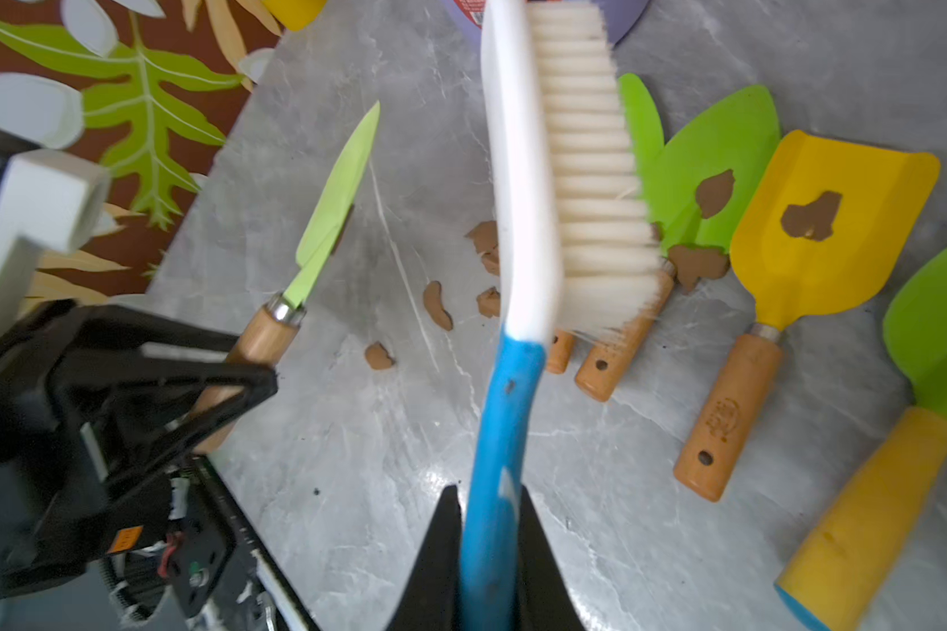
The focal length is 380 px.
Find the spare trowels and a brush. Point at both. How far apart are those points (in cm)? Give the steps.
Spare trowels: pixel (821, 232), depth ~ 20.8 cm
Brush: pixel (561, 154), depth ~ 9.4 cm
Difference in the image plane ~ 16.6 cm
Depth difference = 20.8 - 9.4 = 11.4 cm
Distance = sqrt(difference in the image plane**2 + depth difference**2) = sqrt(16.6**2 + 11.4**2) = 20.1 cm
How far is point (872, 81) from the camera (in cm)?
22.3
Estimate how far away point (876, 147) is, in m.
0.214
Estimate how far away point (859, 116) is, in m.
0.221
